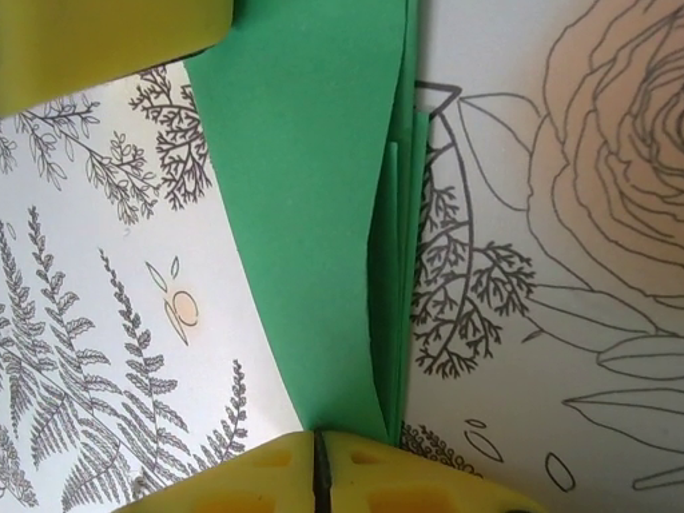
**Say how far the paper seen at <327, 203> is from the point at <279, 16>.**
2.8 cm

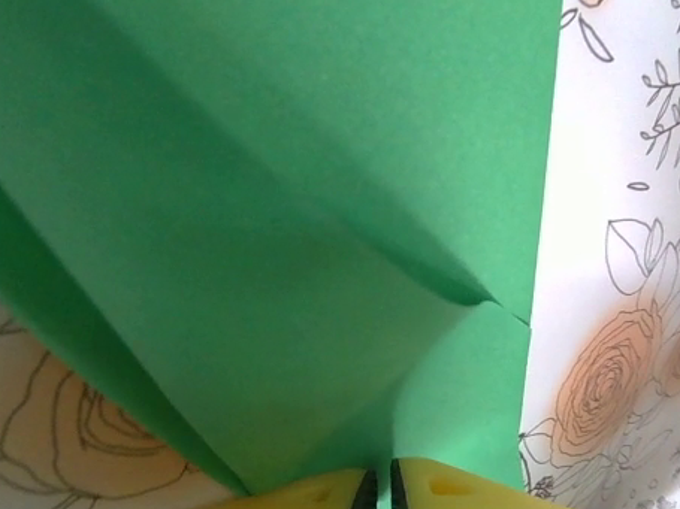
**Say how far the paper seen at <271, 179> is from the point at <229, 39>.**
1.5 cm

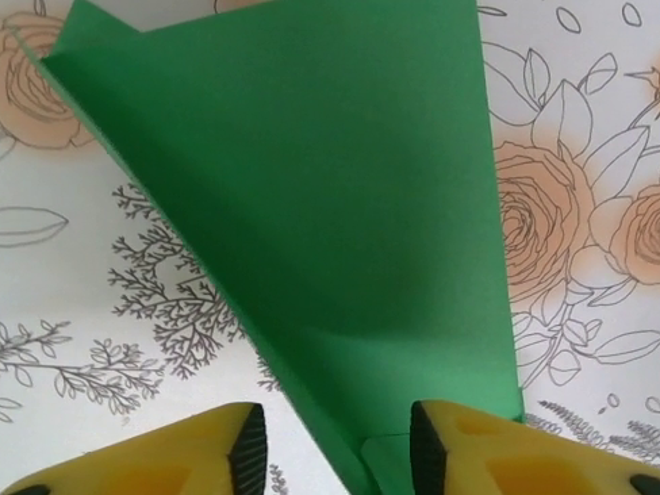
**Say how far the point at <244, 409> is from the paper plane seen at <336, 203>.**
4.9 cm

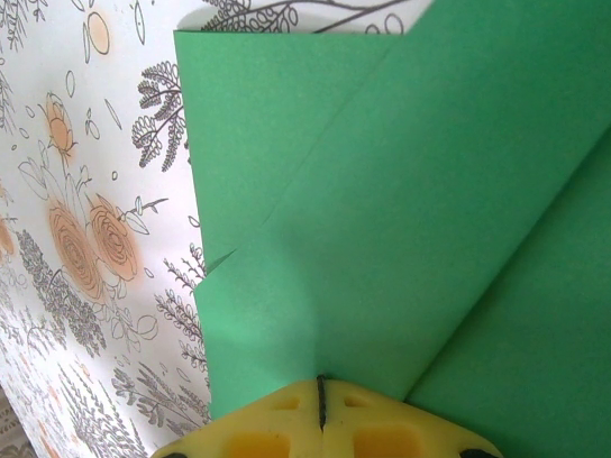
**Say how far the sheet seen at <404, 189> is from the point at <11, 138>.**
17.3 cm

